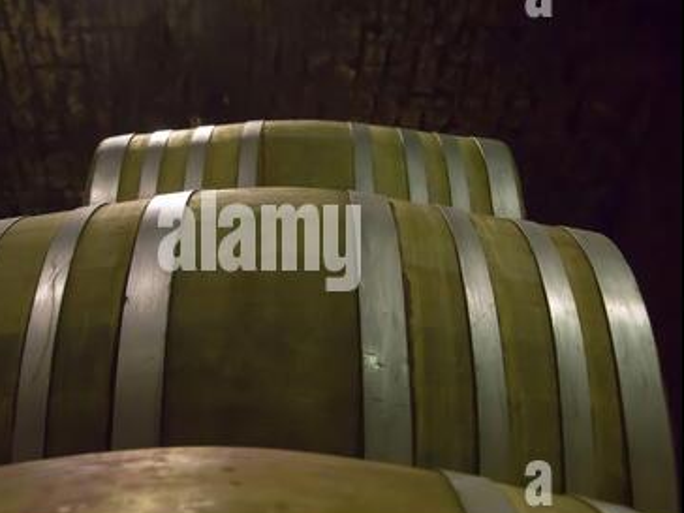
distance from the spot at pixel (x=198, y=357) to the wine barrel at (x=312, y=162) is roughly 3.2 ft
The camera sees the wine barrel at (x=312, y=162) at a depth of 10.7 ft.
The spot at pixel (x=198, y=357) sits 7.8 ft from the camera.
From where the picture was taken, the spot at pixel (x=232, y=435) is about 7.7 ft away.
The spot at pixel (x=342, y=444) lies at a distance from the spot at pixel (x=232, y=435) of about 0.6 ft.
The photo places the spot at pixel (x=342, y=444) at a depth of 7.6 ft.
